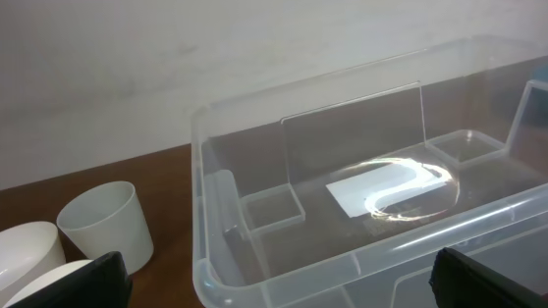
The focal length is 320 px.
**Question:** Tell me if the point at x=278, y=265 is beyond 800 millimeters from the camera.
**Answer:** no

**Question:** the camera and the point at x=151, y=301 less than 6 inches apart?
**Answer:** no

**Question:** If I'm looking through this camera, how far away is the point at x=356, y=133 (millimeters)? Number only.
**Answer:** 404

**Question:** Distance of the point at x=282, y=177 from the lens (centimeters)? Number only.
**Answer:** 41.3

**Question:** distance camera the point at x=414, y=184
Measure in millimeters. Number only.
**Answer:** 373

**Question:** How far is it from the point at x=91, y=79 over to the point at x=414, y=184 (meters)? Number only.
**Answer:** 0.527

